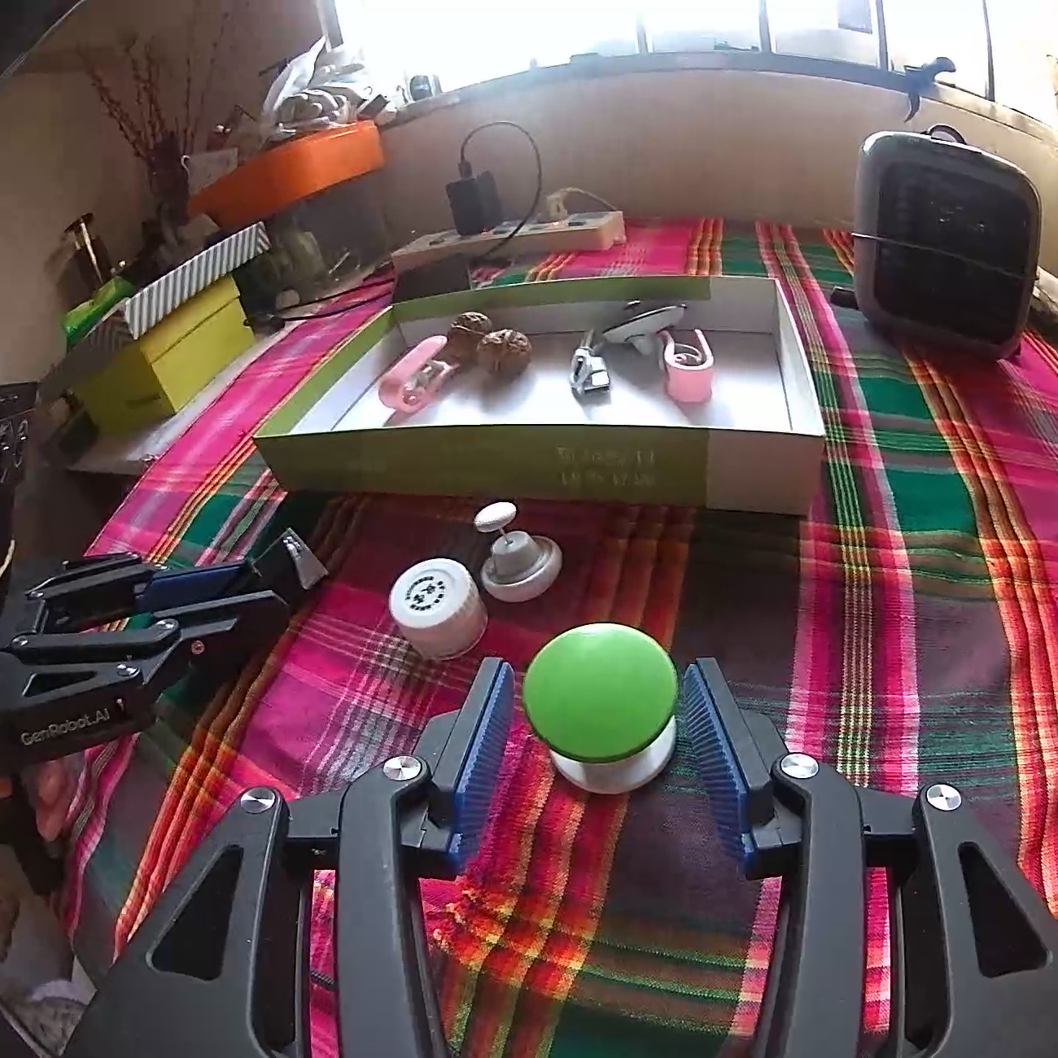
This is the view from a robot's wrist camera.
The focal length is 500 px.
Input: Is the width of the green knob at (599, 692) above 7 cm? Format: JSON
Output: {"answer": false}
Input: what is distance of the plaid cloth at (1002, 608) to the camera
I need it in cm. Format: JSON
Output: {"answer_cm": 12.8}
